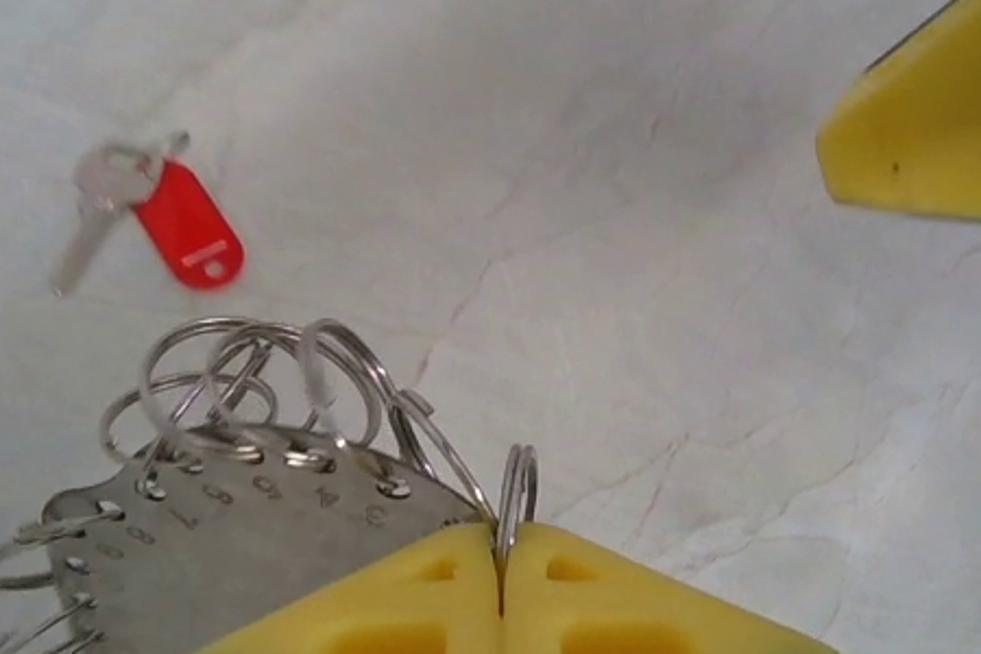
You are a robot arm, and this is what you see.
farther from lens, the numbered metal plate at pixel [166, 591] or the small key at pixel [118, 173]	The small key.
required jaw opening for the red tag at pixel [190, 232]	2.1 centimetres.
